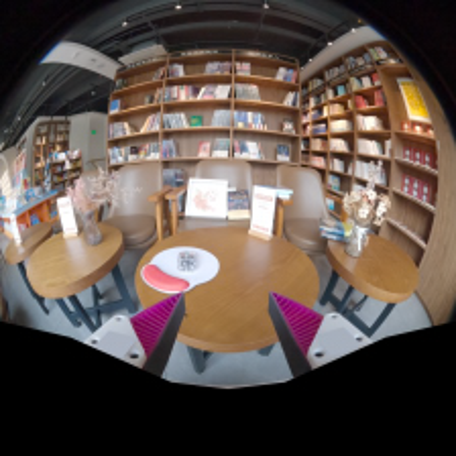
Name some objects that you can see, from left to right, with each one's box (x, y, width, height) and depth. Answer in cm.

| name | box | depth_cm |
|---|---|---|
| glass vase | [81, 210, 21, 36] | 60.0 |
| beige leather chair | [104, 163, 67, 85] | 126.4 |
| book | [110, 100, 10, 14] | 162.2 |
| round wooden side table | [134, 228, 186, 145] | 39.8 |
| beige leather chair | [165, 159, 87, 75] | 134.8 |
| white framed picture | [185, 177, 43, 41] | 129.6 |
| book | [189, 116, 15, 10] | 204.2 |
| book | [197, 140, 15, 17] | 225.0 |
| book | [212, 138, 18, 19] | 204.8 |
| book | [228, 189, 22, 31] | 127.4 |
| white sign stand | [248, 185, 29, 55] | 73.5 |
| beige leather chair | [277, 165, 53, 89] | 133.6 |
| book | [277, 145, 12, 16] | 214.6 |
| glass vase | [344, 222, 26, 34] | 60.4 |

